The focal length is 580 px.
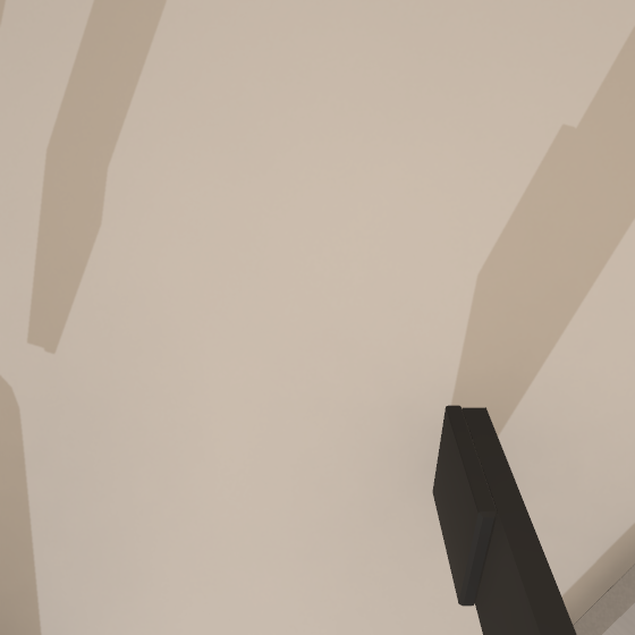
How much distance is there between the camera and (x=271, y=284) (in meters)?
0.101

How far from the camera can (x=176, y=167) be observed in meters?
0.103

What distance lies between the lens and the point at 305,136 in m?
0.099

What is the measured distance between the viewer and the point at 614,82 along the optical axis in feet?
0.304

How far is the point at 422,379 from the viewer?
9.9cm

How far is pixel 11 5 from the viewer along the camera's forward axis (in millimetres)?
105

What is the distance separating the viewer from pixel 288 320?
0.101 meters

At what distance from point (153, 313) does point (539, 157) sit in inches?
2.81

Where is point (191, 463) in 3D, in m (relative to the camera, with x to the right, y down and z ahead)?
(-0.023, 0.026, 0.105)

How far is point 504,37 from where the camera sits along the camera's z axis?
94 mm

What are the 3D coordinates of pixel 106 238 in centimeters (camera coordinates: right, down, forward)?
(-3.8, -1.4, 10.5)

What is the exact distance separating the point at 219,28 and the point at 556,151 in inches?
2.40

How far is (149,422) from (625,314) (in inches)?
3.30

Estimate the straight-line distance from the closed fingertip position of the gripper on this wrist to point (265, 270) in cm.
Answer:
3.2

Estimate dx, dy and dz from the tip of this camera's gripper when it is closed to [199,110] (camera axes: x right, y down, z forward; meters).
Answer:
(-0.003, -0.058, 0.009)

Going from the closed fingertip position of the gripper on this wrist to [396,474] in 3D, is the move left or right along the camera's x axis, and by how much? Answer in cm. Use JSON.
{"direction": "right", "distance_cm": 3.1}

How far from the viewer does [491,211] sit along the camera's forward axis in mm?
96

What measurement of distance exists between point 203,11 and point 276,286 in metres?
0.049

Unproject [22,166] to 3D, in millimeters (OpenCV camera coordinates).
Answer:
(-54, -28, 106)

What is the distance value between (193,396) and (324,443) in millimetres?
25

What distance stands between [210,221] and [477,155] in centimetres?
4.7
